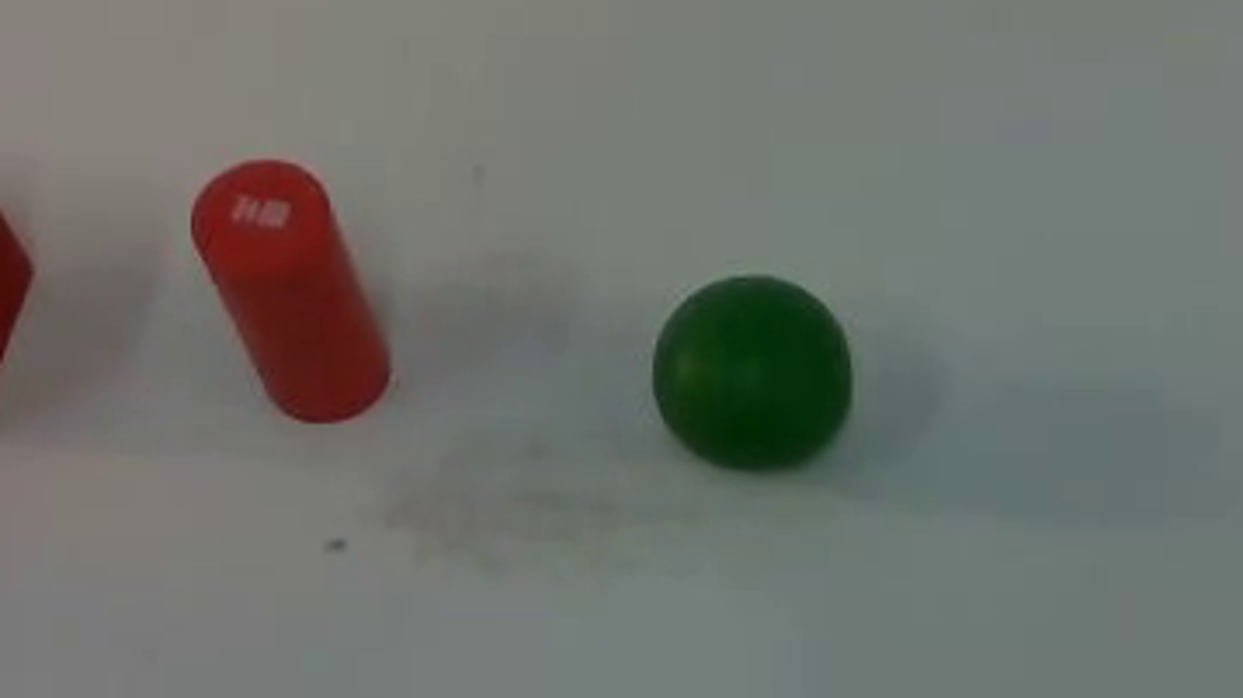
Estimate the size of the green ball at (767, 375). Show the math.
Real span ≈ 4.3 cm
Opposite edges: (654, 375), (852, 375)
Span in the image = 852 − 654 = 198 px
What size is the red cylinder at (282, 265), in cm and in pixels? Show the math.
Real span ≈ 6.3 cm
Opposite edges: (236, 167), (353, 415)
Span in the image = √((353 − 236)² + (415 − 167)²) = 274 px
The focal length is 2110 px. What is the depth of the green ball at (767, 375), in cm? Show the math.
Distance from the camera = focal length × real span ÷ span in the image = 2110 × 4.3 ÷ 198 = 45.8 cm
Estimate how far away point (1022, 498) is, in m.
0.482
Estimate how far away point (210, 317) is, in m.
0.501
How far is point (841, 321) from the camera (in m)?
0.504
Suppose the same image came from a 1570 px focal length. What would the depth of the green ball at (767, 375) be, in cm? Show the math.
Distance from the camera = focal length × real span ÷ span in the image = 1570 × 4.3 ÷ 198 = 34.1 cm
